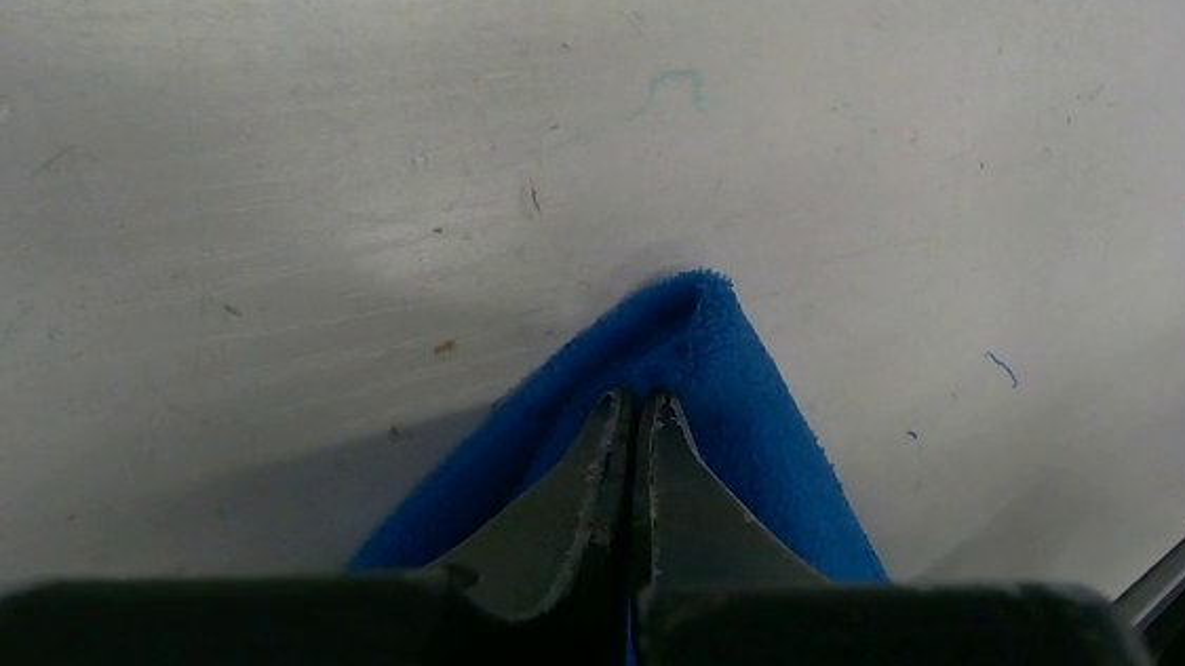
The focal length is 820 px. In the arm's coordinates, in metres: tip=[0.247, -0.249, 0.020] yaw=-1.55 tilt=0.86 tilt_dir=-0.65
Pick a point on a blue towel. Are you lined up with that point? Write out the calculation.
Blue towel: pixel (682, 336)
Going straight down, the gripper lands at: (618, 390)
Offset right in the picture ≈ 0.012 m
Offset up in the picture ≈ 0.010 m
Picture right, in the arm's axes = (cos(yaw), sin(yaw)) = (cos(-1.55), sin(-1.55)) = (0.021, -1.000)
Picture up, in the arm's axes = (-sin(yaw), cos(yaw)) = (1.000, 0.021)
Move = offset right × picture right + offset up × picture up = 0.012 × (0.021, -1.000) + 0.010 × (1.000, 0.021) = (0.010, -0.012) m
Target = tip + move = (0.247, -0.249) + (0.010, -0.012) = (0.257, -0.261) m
Distance to move = √(0.010² + (-0.012)²) = 0.016 m
Lined up (within 0.02 m)? 0.016 < 0.02, so yes
